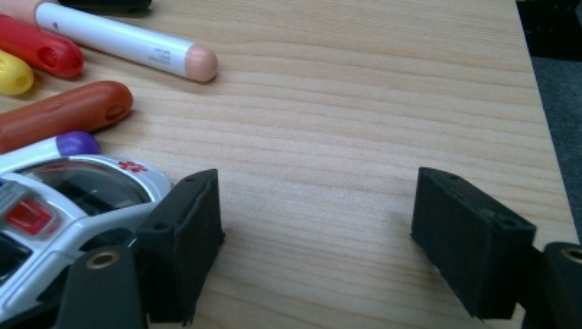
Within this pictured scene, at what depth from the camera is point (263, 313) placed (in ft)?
0.31

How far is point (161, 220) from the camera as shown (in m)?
0.06

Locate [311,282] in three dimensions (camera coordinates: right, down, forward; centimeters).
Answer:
(0.6, 3.8, 10.0)

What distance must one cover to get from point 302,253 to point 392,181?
0.144 ft

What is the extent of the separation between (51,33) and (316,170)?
135mm

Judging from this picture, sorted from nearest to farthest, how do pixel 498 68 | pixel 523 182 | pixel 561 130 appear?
pixel 523 182 → pixel 498 68 → pixel 561 130

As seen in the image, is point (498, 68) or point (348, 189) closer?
point (348, 189)

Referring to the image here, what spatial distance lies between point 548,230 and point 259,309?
10.3 centimetres

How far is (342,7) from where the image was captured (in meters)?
0.17

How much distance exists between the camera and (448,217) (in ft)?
0.25

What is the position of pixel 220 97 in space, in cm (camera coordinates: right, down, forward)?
(-3.1, -3.0, 13.9)

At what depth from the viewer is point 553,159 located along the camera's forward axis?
0.12 metres

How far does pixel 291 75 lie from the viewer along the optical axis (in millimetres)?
146

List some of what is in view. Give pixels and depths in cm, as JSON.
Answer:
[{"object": "toy ambulance", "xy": [64, 209], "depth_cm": 8.0}]

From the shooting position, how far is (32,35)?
0.447 ft

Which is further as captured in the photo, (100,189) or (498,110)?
(498,110)

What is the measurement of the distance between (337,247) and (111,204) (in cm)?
7.1

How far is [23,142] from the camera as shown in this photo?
0.369 ft
